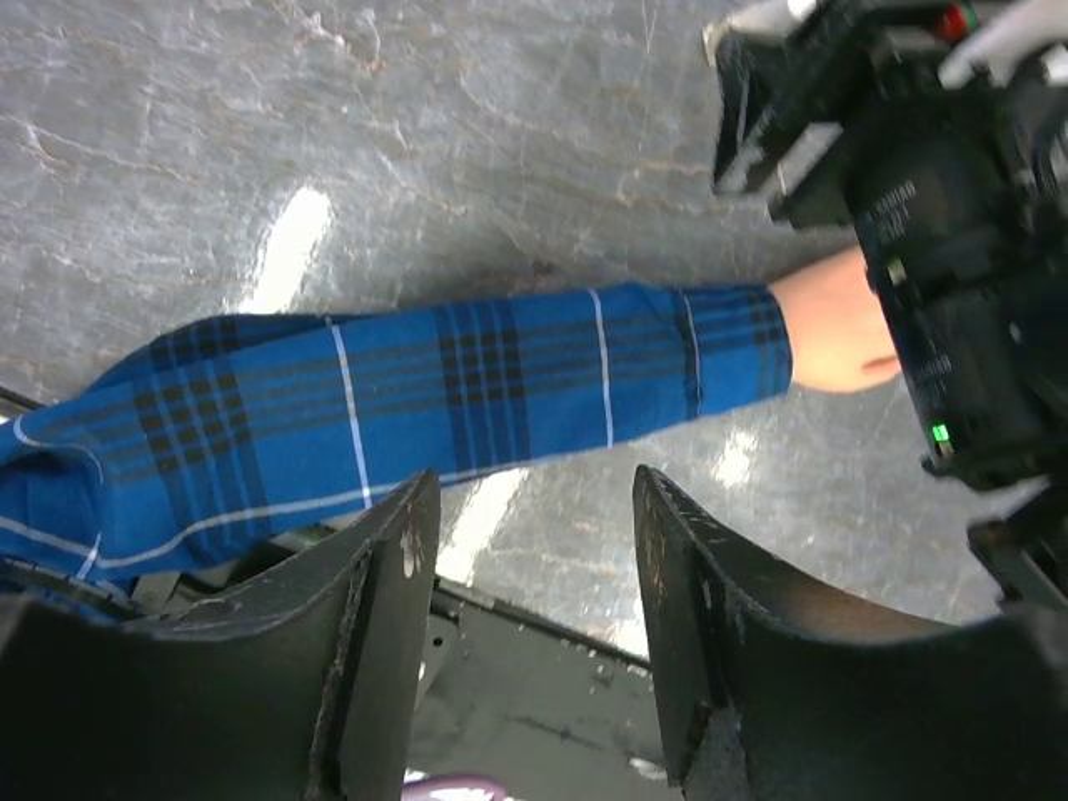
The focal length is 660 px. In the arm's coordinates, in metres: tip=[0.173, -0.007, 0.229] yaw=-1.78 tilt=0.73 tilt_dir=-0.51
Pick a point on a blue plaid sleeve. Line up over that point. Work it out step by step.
Blue plaid sleeve: pixel (453, 376)
Spot straight below the gripper: (450, 376)
Offset right in the picture ≈ 0.001 m
Offset up in the picture ≈ -0.001 m
Picture right, in the arm's axes = (cos(yaw), sin(yaw)) = (cos(-1.78), sin(-1.78)) = (-0.208, -0.978)
Picture up, in the arm's axes = (-sin(yaw), cos(yaw)) = (0.978, -0.208)
Move = offset right × picture right + offset up × picture up = 0.001 × (-0.208, -0.978) + (-0.001) × (0.978, -0.208) = (-0.001, -0.001) m
Goal = tip + move = (0.173, -0.007) + (-0.001, -0.001) = (0.172, -0.008) m
Distance to move = √((-0.001)² + (-0.001)²) = 0.001 m
Already lined up (within 0.02 m)? 0.001 < 0.02, so yes
